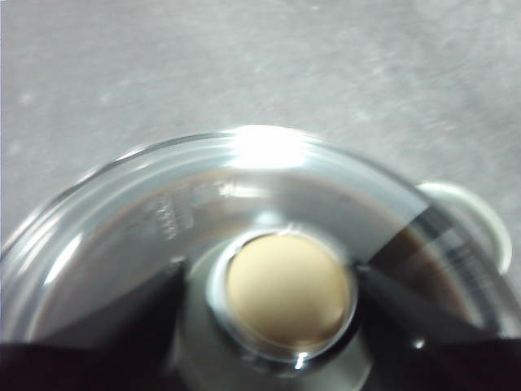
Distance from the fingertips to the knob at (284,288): 20 millimeters.
